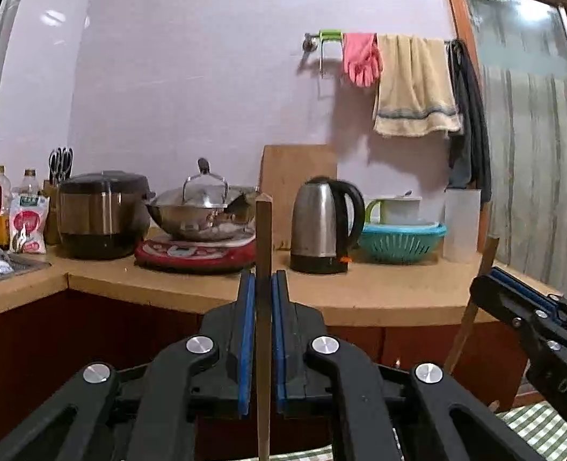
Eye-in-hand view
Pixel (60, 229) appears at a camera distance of 0.785 meters.
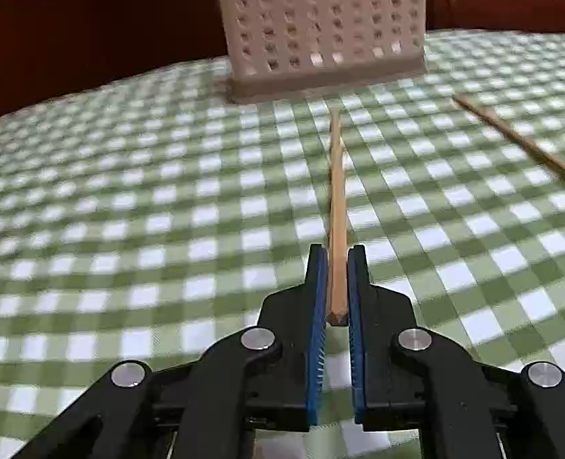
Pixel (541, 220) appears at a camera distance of 0.193 meters.
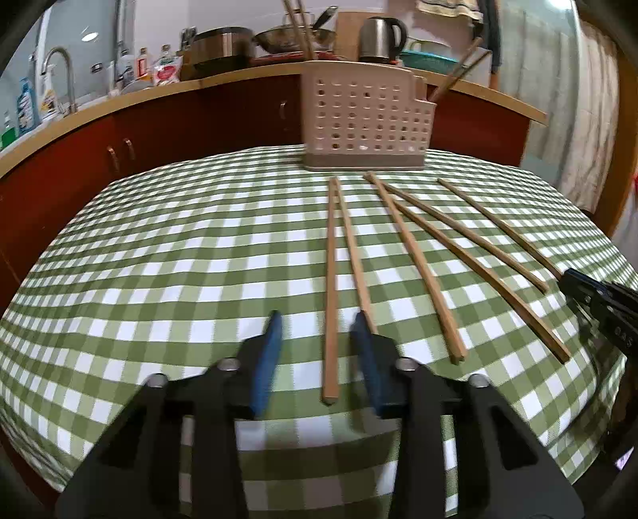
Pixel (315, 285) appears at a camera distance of 0.154 meters.
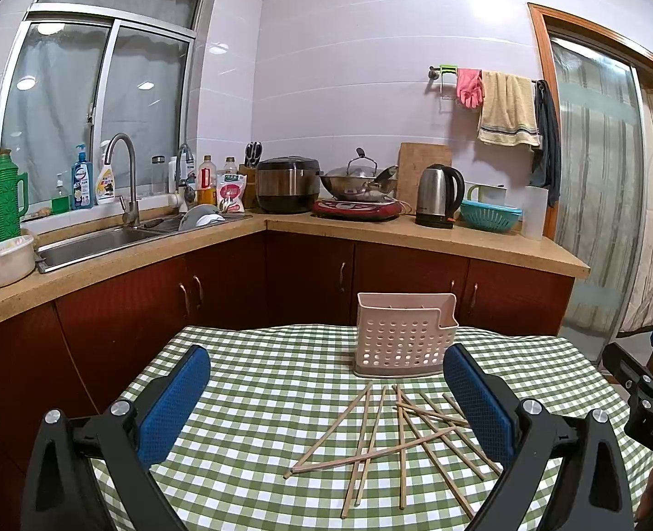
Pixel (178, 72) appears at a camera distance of 1.226 meters.
